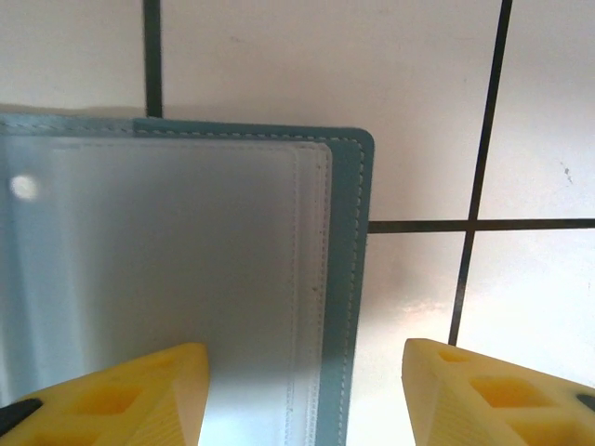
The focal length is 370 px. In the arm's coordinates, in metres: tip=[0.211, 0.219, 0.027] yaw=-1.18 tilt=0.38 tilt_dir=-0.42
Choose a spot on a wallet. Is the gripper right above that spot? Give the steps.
Wallet: pixel (155, 234)
Where the gripper would land: (291, 337)
Gap right in the image ≈ -0.034 m
Gap up in the image ≈ 0.033 m
Image right, in the arm's axes = (cos(yaw), sin(yaw)) = (cos(-1.18), sin(-1.18)) = (0.381, -0.925)
Image up, in the arm's axes = (-sin(yaw), cos(yaw)) = (0.925, 0.381)
Move = gap right × image right + gap up × image up = -0.034 × (0.381, -0.925) + 0.033 × (0.925, 0.381) = (0.018, 0.044) m
Target = tip + move = (0.211, 0.219) + (0.018, 0.044) = (0.229, 0.263) m
Length of the move = √(0.018² + 0.044²) = 0.048 m
Lined up (within 0.02 m)? 0.048 ≥ 0.02, so no
